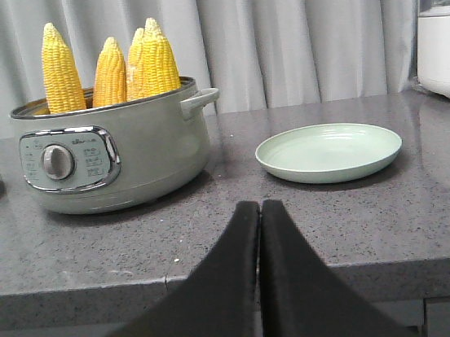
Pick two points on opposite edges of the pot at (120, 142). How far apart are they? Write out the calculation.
Real span ≈ 12.1 cm
Endpoints: (115, 105), (130, 205)
Span in the image = sqrt((130 - 115)^2 + (205 - 105)^2) = 101 px
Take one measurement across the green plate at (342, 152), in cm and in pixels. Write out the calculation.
Real span ≈ 19.0 cm
Endpoints: (256, 158), (398, 149)
Span in the image = sqrt((398 - 256)^2 + (158 - 149)^2) = 142 px
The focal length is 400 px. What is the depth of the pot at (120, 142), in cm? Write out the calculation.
Distance = focal length * real span / span in the image = 400 * 12.1 / 101 = 47.9 cm
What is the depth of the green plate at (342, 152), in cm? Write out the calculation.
Distance = focal length * real span / span in the image = 400 * 19.0 / 142 = 53.5 cm
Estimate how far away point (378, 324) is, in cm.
6.2
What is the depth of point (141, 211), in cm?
50.3
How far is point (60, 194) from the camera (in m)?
0.466
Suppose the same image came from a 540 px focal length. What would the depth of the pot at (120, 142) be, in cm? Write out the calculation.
Distance = focal length * real span / span in the image = 540 * 12.1 / 101 = 64.7 cm
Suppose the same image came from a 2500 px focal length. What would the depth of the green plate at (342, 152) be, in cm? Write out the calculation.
Distance = focal length * real span / span in the image = 2500 * 19.0 / 142 = 334.5 cm
